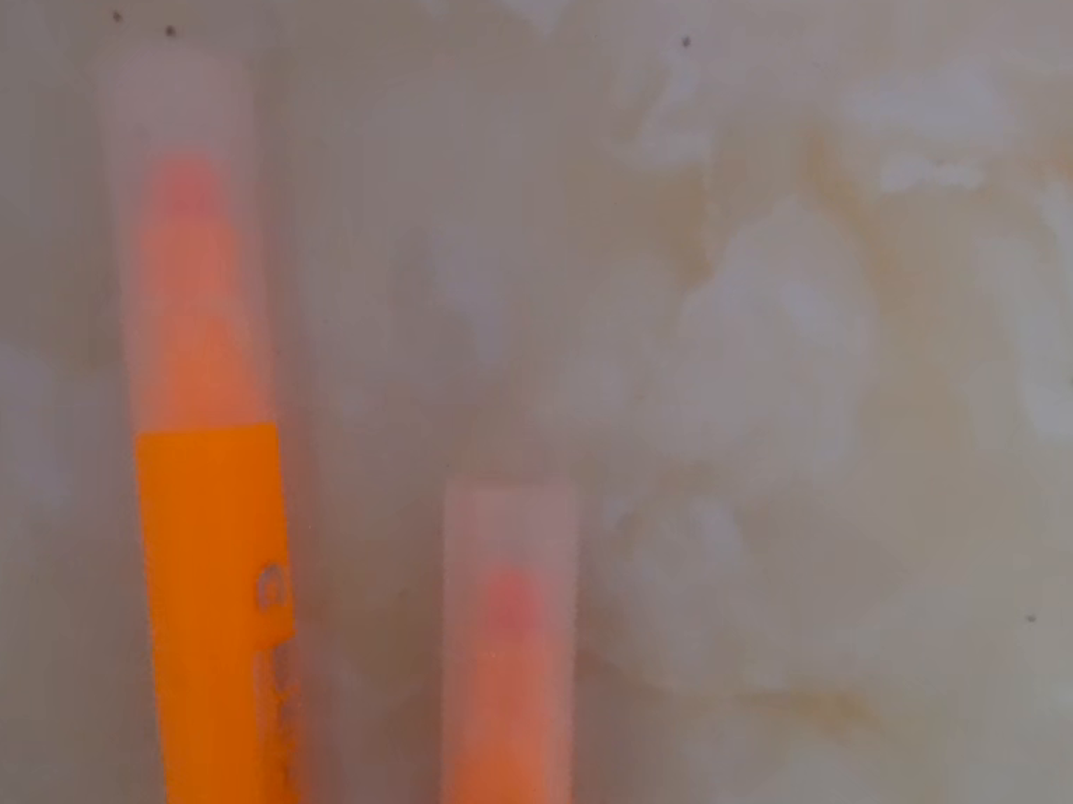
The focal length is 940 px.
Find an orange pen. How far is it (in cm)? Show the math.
Pixel: (179, 137)
Edge pixels: (144, 557), (287, 543)
Apparent size = sqrt((287 - 144)**2 + (557 - 543)**2) = 144 px
Physical size ~ 1.5 cm
Depth = focal length * physical size / apparent size = 940 * 1.5 / 144 = 9.8 cm
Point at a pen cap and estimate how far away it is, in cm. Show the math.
Pixel: (505, 522)
Edge pixels: (444, 658), (573, 661)
Apparent size = sqrt((573 - 444)**2 + (661 - 658)**2) = 129 px
Physical size ~ 1.5 cm
Depth = focal length * physical size / apparent size = 940 * 1.5 / 129 = 10.9 cm
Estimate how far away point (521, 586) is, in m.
0.113
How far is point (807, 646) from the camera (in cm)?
11.7
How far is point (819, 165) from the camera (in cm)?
11.2
